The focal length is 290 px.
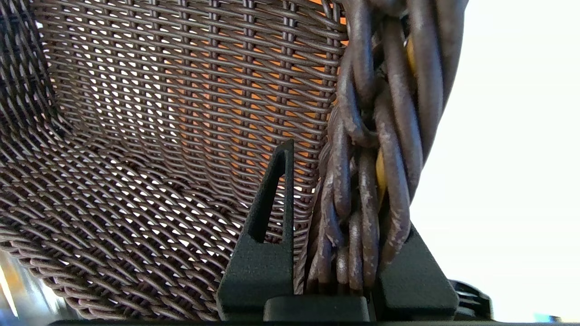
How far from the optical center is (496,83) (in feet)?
0.95

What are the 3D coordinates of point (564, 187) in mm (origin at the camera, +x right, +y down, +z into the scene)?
(261, 22, 277)

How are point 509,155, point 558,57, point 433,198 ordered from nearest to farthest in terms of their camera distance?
point 558,57
point 509,155
point 433,198

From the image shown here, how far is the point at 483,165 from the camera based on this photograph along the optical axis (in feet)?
1.01

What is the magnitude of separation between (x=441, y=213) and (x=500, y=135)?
0.348 ft

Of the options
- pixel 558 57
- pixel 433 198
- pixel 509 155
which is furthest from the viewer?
pixel 433 198

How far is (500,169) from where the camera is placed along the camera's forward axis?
11.89 inches

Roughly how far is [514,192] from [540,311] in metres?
0.13

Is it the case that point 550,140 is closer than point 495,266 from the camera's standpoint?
Yes

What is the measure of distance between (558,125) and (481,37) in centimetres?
10.9

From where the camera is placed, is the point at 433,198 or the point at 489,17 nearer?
the point at 489,17

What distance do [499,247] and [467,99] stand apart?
0.539 feet

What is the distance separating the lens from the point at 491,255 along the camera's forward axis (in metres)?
0.32

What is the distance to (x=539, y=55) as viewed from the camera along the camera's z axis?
26.8 centimetres

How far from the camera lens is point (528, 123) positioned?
28.2 cm

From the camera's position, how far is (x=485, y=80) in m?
0.29

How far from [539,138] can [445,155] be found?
3.27 inches

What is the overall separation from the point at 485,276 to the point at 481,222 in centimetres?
6.4

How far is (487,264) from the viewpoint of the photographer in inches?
12.83

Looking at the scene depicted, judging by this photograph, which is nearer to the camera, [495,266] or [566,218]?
[566,218]

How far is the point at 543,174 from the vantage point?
0.930 ft

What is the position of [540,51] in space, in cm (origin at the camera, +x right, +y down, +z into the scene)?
(23.0, -10.4, 26.7)

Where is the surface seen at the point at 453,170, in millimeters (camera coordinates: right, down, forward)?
(183, 7, 326)
